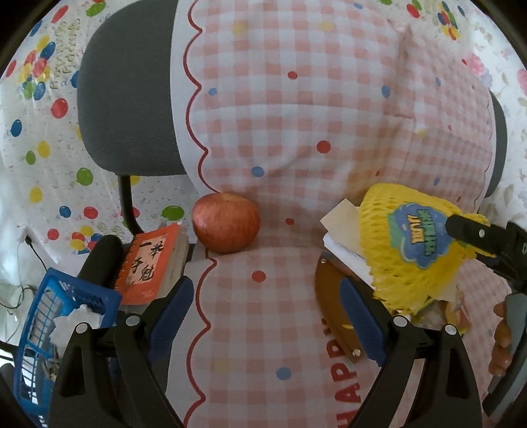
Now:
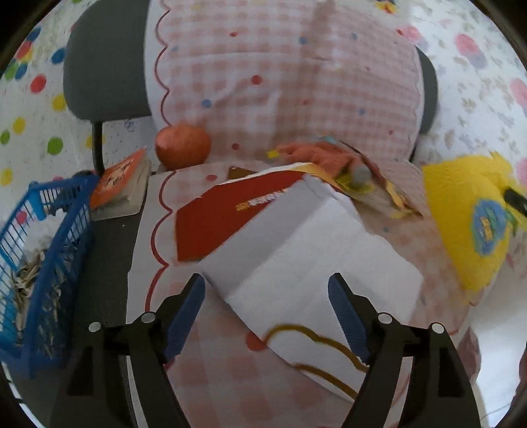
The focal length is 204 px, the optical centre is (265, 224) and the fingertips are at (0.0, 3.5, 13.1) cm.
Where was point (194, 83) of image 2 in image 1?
[240, 145]
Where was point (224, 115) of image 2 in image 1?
[279, 185]
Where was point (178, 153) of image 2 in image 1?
[219, 240]
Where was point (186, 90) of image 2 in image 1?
[229, 153]
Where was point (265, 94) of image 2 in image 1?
[333, 166]
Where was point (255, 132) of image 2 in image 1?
[315, 210]
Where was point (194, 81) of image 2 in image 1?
[239, 142]
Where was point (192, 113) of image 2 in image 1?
[239, 179]
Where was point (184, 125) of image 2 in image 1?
[229, 193]
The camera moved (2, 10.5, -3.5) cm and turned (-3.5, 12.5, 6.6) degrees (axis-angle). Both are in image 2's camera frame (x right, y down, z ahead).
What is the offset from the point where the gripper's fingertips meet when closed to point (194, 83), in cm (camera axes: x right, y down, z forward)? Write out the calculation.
Match in image 1: (240, 145)
Lens distortion: too large to triangulate
Estimated depth ≈ 21.9 cm
Right of the camera ≈ -9.8 cm
Down from the camera ≈ -19.5 cm
Offset = (right, down, depth) - fingertips = (-9.8, -19.5, 21.9) - (0.0, 3.5, 13.1) = (-9.8, -23.0, 8.8) cm
Between the fingers? no
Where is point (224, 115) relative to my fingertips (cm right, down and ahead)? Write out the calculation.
Match in image 1: (279, 185)
Lens distortion: too large to triangulate
Estimated depth ≈ 26.9 cm
Right of the camera ≈ -6.1 cm
Down from the camera ≈ -16.3 cm
Offset = (right, down, depth) - fingertips = (-6.1, -16.3, 26.9) - (0.0, 3.5, 13.1) = (-6.1, -19.8, 13.8) cm
Between the fingers? no
